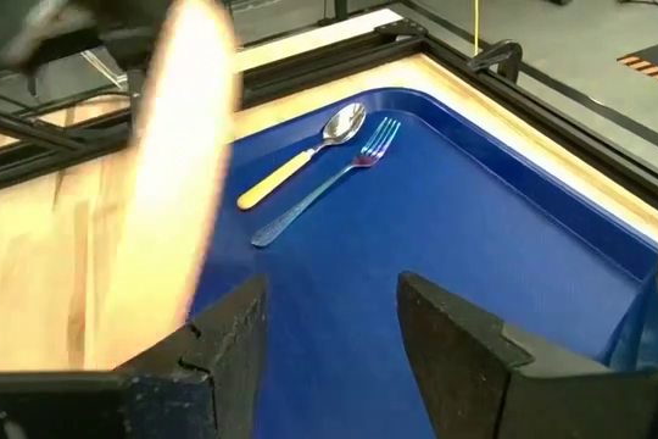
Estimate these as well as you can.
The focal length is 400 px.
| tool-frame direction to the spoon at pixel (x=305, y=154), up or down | Down. |
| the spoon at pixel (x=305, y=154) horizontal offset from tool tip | Left: 0.6 cm. |
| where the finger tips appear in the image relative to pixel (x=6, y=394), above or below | Above. |
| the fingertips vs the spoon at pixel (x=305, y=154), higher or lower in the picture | Lower. |
